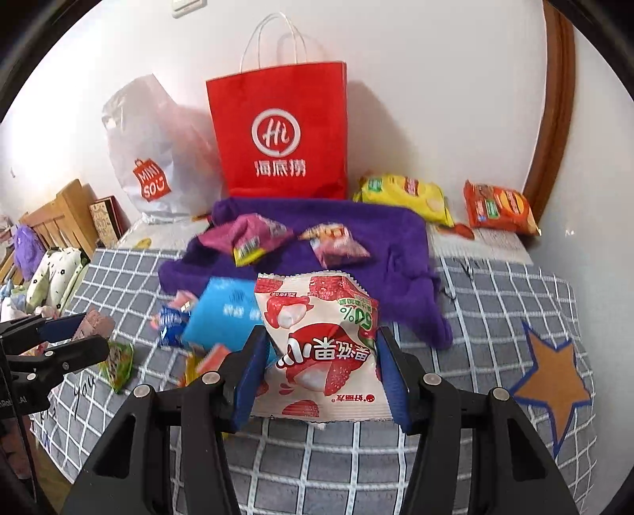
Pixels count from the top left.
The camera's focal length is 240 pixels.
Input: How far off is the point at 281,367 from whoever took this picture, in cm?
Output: Around 9.7 cm.
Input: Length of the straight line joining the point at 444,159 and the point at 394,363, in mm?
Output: Around 502 mm.
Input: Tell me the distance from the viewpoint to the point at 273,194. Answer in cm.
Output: That's 43.1 cm.
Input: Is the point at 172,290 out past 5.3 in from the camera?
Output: Yes
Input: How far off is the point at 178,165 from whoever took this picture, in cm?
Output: Estimated at 36.2 cm.
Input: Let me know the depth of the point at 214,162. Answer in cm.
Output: The point at 214,162 sits about 42.7 cm away.
